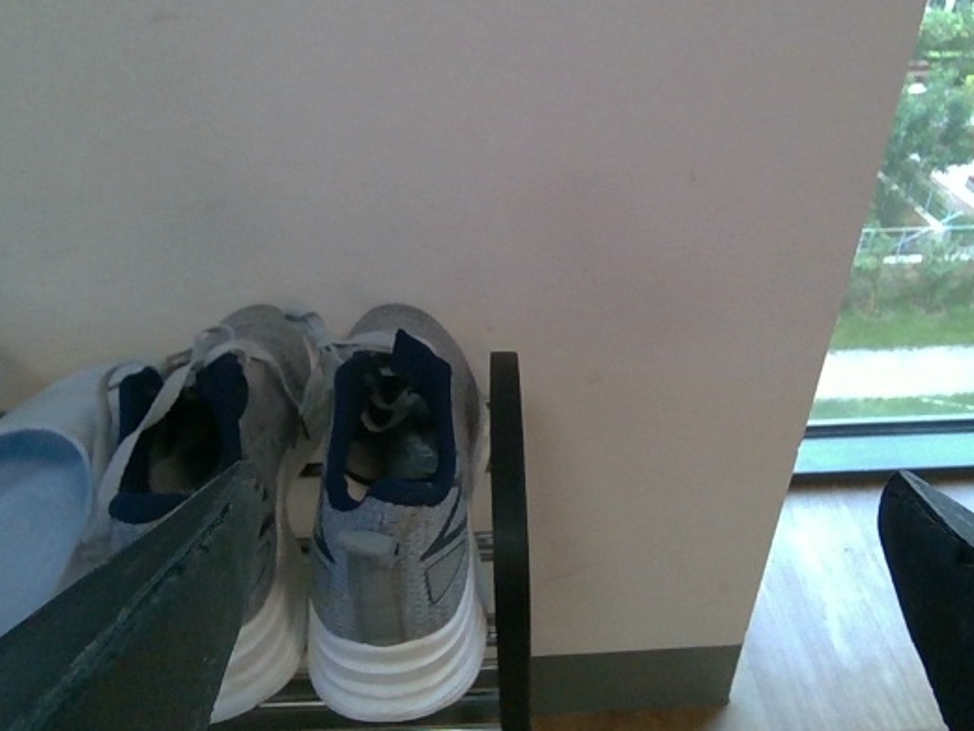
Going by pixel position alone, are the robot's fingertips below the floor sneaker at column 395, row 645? no
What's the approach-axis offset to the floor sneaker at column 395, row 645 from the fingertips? about 15 centimeters
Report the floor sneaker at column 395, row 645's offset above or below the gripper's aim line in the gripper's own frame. 23 centimeters down
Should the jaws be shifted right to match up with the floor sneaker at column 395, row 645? no
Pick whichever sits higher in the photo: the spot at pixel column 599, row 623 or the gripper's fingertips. the gripper's fingertips
